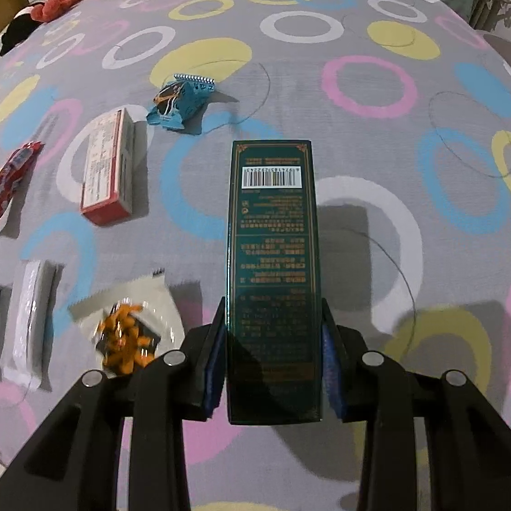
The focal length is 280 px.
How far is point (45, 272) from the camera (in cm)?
15.7
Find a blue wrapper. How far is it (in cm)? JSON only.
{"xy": [180, 100], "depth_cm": 19.6}
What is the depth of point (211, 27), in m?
0.288
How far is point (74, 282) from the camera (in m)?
0.165
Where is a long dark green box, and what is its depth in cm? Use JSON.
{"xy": [272, 237], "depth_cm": 11.4}
